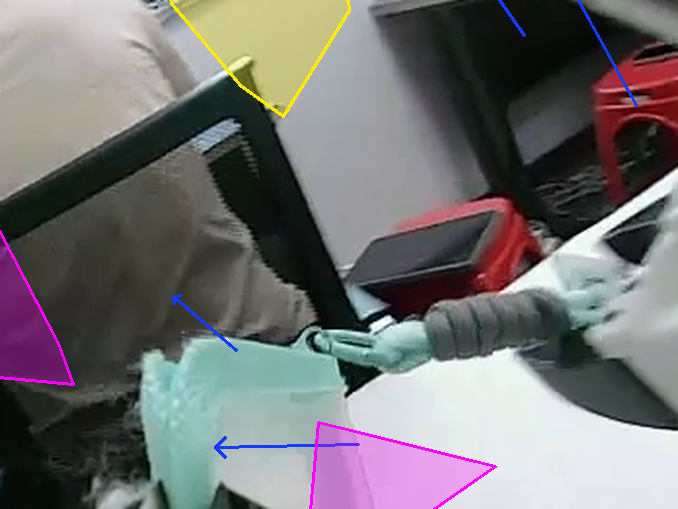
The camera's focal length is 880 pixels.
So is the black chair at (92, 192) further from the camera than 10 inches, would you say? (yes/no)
yes
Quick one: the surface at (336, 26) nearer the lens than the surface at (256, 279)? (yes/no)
no
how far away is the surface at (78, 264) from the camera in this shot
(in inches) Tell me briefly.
I'd say 29 inches.
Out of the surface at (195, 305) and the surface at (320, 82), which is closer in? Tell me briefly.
The surface at (195, 305), it seems.
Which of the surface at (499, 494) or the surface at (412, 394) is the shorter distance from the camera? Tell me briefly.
The nearer one is the surface at (499, 494).
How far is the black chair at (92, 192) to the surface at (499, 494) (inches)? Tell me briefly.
About 17 inches apart.
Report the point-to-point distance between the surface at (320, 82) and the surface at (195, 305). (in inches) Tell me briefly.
The distance is about 63 inches.
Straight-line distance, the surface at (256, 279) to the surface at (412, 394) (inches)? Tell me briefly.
I'd say 11 inches.
